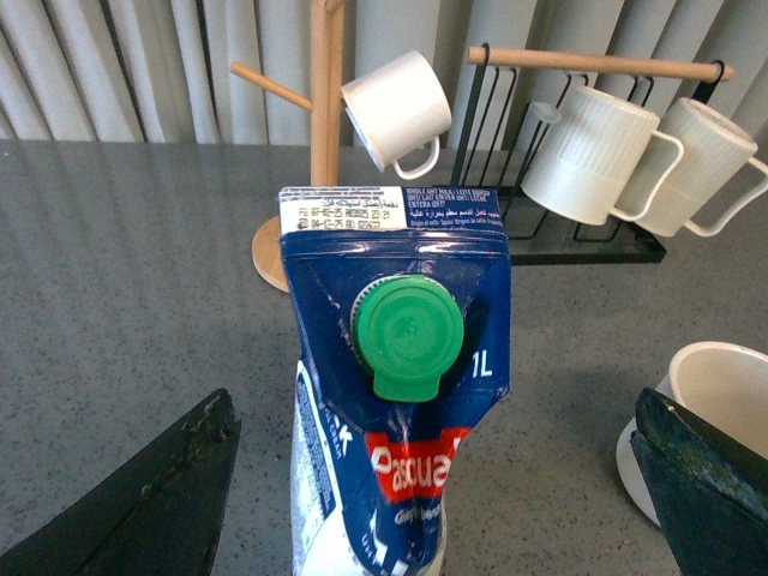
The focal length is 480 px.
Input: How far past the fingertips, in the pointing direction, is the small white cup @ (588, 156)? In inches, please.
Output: 12.5 inches
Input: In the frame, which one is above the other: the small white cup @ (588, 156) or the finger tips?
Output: the small white cup @ (588, 156)
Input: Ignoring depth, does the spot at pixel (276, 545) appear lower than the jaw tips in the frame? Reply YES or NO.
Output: YES
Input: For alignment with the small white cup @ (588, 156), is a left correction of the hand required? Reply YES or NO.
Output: NO
